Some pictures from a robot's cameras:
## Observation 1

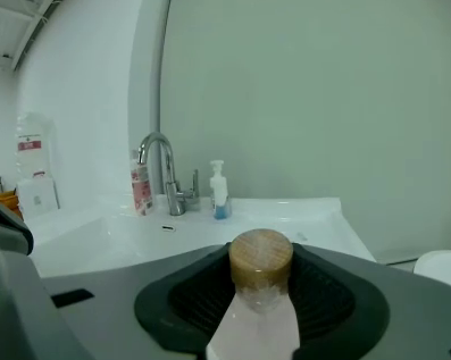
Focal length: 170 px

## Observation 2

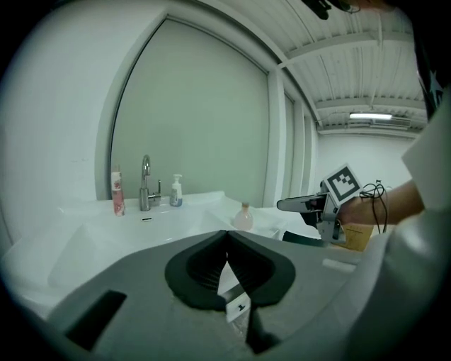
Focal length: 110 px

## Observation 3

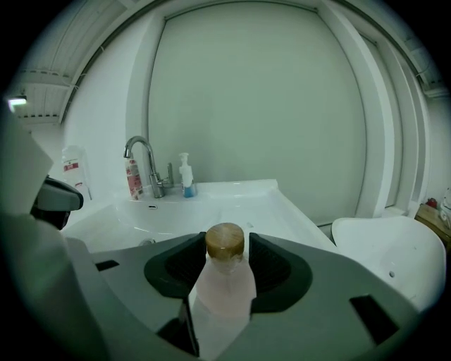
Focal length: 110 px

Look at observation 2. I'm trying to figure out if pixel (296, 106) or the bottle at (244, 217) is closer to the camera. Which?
bottle at (244, 217)

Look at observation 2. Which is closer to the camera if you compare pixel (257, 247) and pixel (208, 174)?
pixel (257, 247)

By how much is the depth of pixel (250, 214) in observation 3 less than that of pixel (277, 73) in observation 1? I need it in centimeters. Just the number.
25.6

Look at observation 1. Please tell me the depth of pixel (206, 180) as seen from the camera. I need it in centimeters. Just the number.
73.9

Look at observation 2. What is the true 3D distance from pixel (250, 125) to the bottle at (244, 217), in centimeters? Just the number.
103.3

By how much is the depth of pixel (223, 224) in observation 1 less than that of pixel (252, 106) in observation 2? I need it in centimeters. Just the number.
59.2

